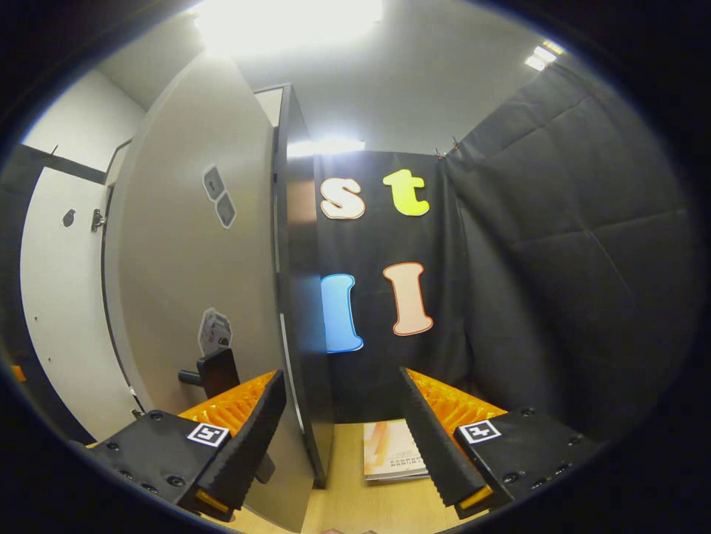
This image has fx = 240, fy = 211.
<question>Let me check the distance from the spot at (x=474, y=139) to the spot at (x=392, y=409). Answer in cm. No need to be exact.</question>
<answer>133 cm</answer>
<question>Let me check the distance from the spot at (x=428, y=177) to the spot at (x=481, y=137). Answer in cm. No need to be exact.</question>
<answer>39 cm</answer>
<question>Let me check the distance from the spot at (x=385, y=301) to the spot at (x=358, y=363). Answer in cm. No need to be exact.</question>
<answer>28 cm</answer>
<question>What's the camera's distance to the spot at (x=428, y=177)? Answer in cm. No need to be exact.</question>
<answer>109 cm</answer>
